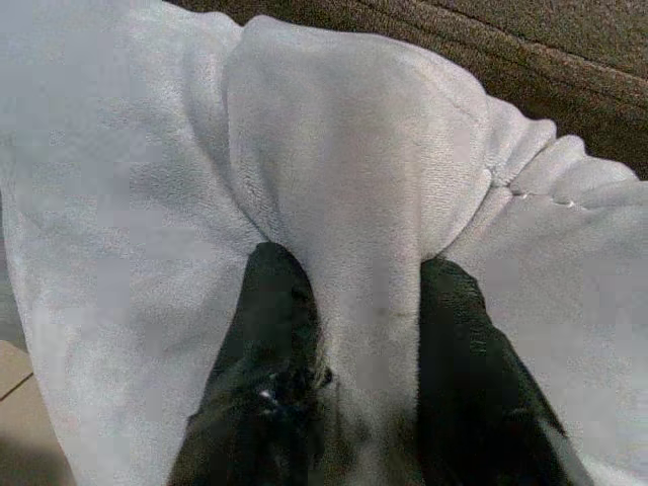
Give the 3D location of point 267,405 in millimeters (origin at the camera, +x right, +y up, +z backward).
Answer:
(-8, -23, -56)

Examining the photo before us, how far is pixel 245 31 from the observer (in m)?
0.103

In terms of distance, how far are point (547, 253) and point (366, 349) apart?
0.060 m

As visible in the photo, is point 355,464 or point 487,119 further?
point 487,119

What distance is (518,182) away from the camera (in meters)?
0.108

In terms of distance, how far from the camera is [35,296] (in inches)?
4.59

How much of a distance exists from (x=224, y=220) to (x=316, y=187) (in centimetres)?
3.4

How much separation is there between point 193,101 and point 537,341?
96 mm

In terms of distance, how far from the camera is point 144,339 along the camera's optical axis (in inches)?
3.95

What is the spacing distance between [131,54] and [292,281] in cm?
7.5

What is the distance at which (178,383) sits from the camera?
0.095 meters

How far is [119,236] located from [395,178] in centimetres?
7.5

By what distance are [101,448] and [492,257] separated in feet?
0.345

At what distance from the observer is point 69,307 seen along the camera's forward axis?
0.362ft

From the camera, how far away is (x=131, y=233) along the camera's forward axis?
0.350 feet

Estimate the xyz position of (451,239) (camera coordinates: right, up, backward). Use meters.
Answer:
(0.031, 0.000, -0.098)

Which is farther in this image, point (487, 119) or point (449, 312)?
point (487, 119)

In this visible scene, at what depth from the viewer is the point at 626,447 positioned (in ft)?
0.244

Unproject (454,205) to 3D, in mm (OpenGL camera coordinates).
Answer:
(29, 7, -90)

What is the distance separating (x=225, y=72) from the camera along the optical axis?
99 millimetres

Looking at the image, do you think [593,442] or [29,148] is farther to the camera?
[29,148]
